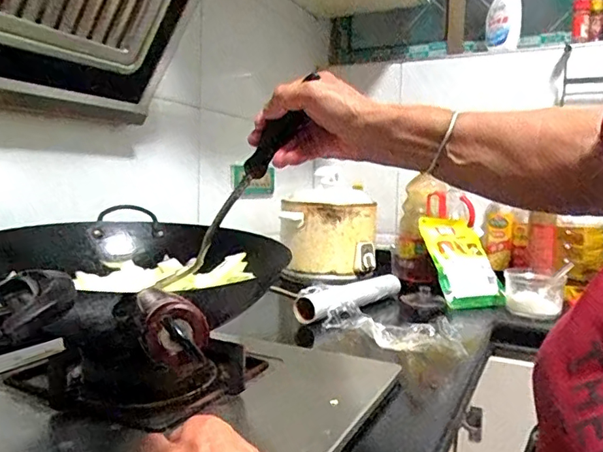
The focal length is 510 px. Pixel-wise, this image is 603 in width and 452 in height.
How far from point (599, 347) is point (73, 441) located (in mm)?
410

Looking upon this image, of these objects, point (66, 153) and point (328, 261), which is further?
point (328, 261)

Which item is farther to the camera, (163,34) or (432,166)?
(163,34)

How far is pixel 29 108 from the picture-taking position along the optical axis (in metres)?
0.704

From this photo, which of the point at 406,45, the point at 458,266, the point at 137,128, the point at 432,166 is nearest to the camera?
the point at 432,166

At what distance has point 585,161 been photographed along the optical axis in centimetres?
40.2

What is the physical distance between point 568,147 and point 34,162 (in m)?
0.703

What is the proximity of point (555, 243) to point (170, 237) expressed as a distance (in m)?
0.799

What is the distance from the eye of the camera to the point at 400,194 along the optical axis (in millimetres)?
1451

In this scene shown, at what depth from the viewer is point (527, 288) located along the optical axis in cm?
96.5

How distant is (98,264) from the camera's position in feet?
2.266

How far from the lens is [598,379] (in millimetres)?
238

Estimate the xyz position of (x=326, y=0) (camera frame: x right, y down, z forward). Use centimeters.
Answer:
(7.2, -63.9, 142.8)

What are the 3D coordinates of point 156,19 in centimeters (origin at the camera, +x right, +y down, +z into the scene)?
(-22.2, -31.6, 76.4)

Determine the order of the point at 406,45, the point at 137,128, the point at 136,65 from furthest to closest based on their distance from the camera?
the point at 406,45
the point at 137,128
the point at 136,65

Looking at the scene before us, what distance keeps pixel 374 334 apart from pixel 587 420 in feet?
1.784

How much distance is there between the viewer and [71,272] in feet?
2.167

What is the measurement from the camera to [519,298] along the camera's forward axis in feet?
3.141

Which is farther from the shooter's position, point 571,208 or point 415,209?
point 415,209

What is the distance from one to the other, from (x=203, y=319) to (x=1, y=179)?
617 millimetres

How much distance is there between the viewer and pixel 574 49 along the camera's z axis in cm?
121.9

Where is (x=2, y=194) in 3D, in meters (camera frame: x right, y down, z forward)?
(-0.446, -0.047, 0.746)

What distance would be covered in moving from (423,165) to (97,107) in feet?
1.836
